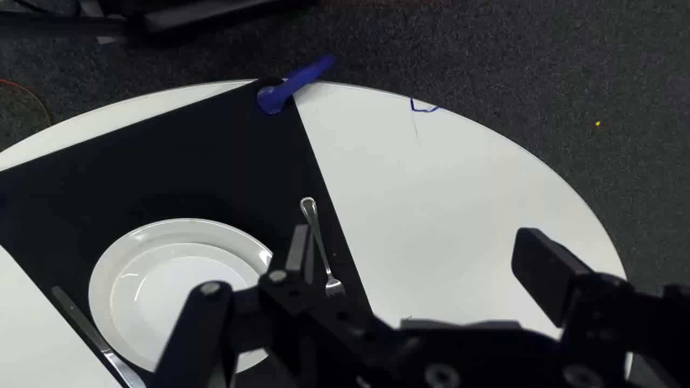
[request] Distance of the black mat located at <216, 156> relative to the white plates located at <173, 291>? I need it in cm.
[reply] Roughly 18.3cm
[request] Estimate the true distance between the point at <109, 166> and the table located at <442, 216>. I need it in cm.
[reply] Roughly 39.3cm
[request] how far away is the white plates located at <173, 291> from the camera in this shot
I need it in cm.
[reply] Roughly 45.8cm
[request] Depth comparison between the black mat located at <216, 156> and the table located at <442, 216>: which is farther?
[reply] The table
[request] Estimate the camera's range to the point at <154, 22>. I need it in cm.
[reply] Roughly 92.9cm
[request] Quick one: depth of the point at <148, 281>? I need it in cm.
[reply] Roughly 44.4cm
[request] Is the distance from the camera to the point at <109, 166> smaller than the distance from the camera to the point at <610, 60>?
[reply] Yes
